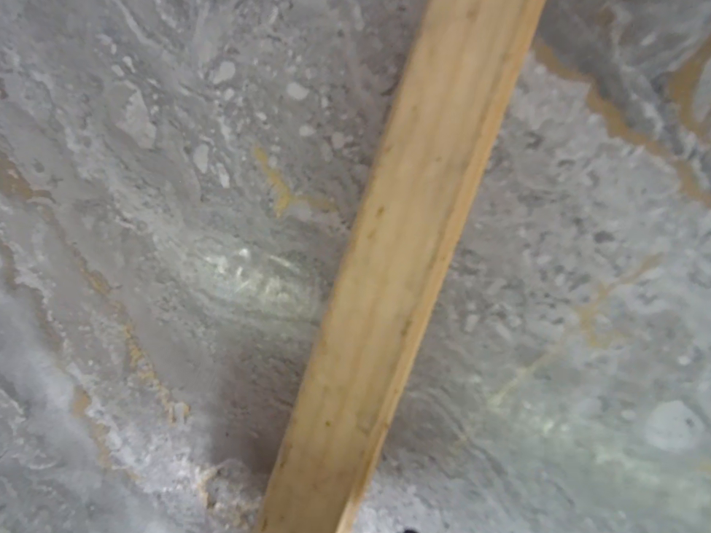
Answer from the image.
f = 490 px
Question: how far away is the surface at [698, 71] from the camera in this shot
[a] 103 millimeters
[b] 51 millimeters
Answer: [a]

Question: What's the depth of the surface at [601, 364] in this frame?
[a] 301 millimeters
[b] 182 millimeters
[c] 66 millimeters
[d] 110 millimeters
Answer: [d]

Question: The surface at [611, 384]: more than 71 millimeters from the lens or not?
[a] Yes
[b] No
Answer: [a]

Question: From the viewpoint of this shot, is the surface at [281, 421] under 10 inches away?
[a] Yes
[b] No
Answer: [a]

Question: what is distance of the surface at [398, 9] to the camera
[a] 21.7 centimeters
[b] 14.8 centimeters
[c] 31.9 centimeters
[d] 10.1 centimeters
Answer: [d]

